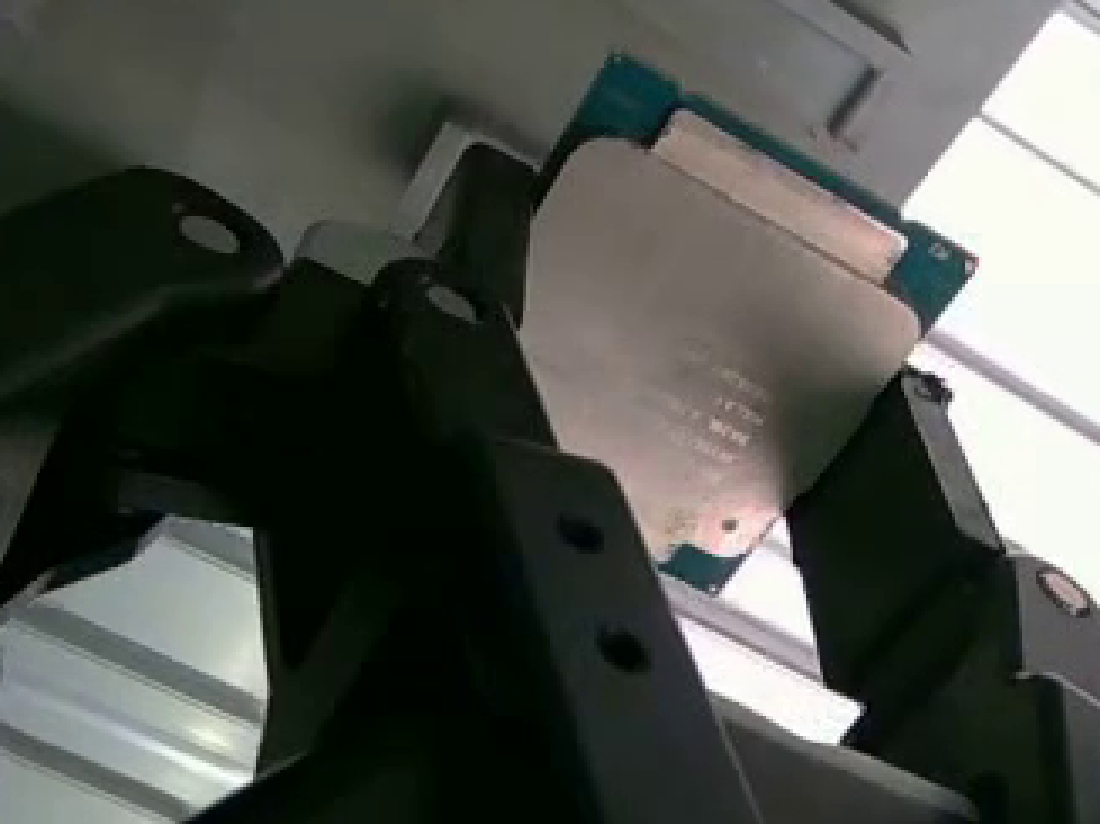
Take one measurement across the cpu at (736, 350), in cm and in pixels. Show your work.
Real size ~ 4.3 cm
Edge pixels: (535, 199), (848, 434)
Apparent size = sqrt((848 - 535)**2 + (434 - 199)**2) = 391 px
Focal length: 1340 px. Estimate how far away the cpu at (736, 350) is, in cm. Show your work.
Distance = focal length * real size / apparent size = 1340 * 4.3 / 391 = 14.7 cm
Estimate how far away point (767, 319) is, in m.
0.140
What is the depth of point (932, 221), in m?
0.240
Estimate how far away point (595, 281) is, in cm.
13.8
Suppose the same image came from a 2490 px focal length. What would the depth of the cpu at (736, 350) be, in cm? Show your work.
Distance = focal length * real size / apparent size = 2490 * 4.3 / 391 = 27.4 cm
